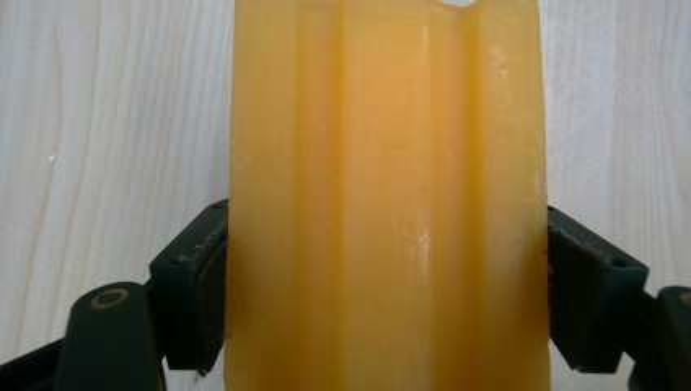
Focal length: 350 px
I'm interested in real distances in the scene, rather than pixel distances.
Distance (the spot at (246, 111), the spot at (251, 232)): 25 millimetres
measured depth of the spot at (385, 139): 73 millimetres
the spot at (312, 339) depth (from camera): 71 millimetres
